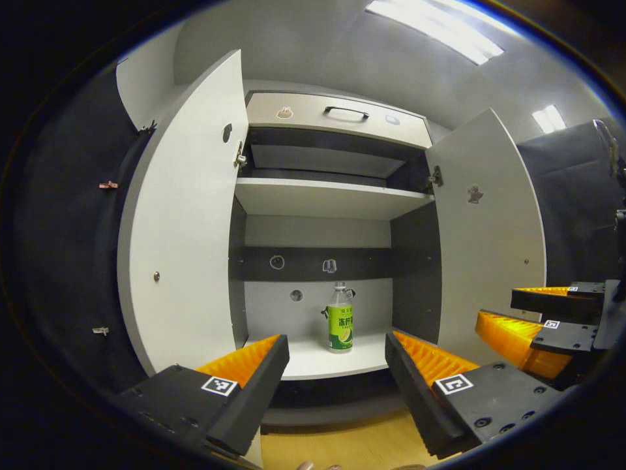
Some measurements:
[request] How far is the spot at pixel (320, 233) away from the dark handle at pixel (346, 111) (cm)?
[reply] About 42.3 cm.
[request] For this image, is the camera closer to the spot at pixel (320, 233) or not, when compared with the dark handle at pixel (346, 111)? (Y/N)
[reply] N.
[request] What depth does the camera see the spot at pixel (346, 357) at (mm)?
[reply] About 432 mm.
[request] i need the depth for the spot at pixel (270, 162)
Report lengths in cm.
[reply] About 63.0 cm.
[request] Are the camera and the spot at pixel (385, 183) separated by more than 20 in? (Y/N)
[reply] Y.
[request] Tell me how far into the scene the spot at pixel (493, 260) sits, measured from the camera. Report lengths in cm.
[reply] About 27.1 cm.
